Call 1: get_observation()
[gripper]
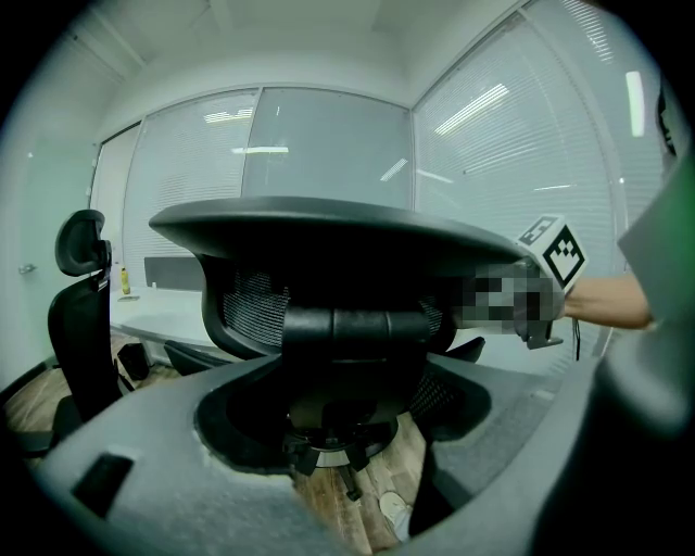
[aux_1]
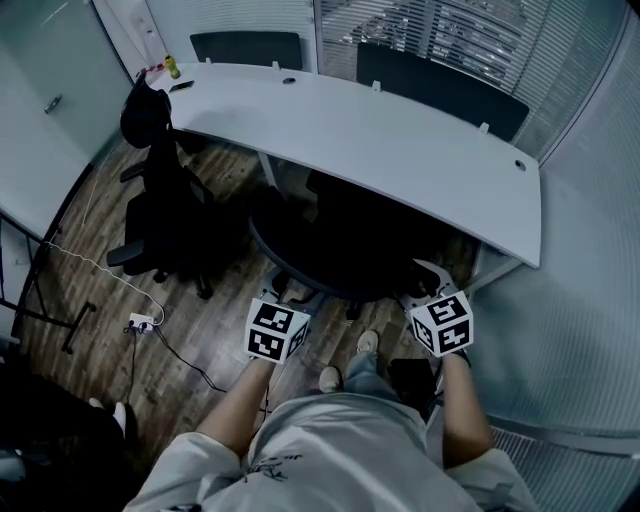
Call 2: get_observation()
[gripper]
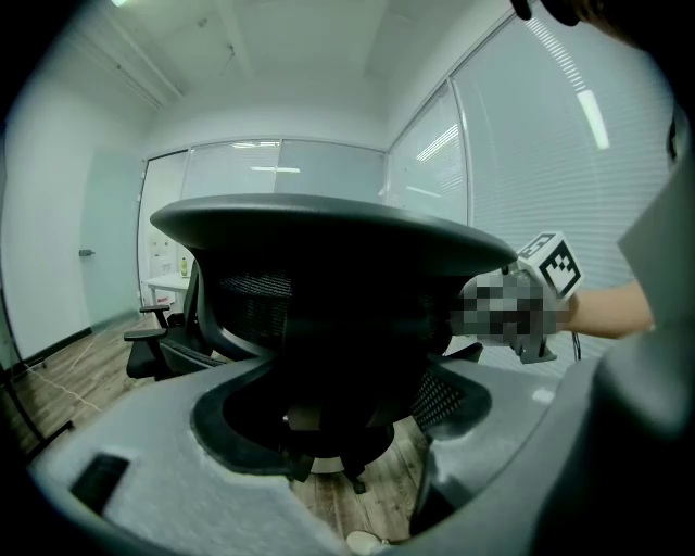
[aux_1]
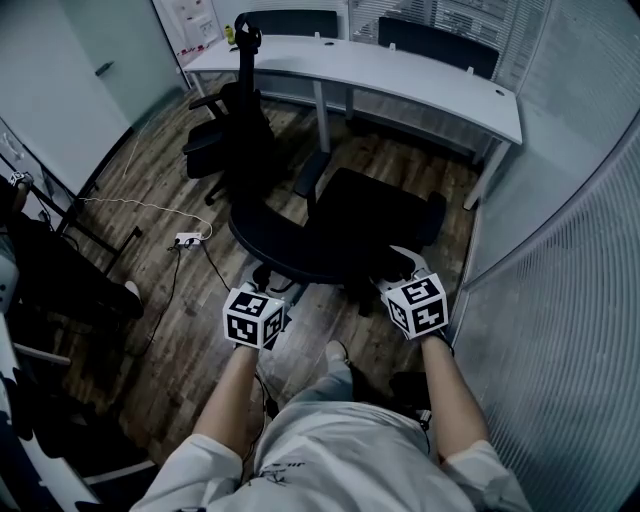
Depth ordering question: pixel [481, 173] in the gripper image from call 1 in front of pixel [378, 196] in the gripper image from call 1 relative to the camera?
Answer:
yes
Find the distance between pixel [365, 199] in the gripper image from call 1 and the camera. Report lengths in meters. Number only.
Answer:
1.109
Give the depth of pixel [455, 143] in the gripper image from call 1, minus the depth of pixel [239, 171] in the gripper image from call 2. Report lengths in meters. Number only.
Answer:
-0.784
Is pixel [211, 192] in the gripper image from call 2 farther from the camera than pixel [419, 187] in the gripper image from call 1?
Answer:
yes
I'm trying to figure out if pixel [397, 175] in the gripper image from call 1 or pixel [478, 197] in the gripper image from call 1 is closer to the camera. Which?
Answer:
pixel [478, 197] in the gripper image from call 1
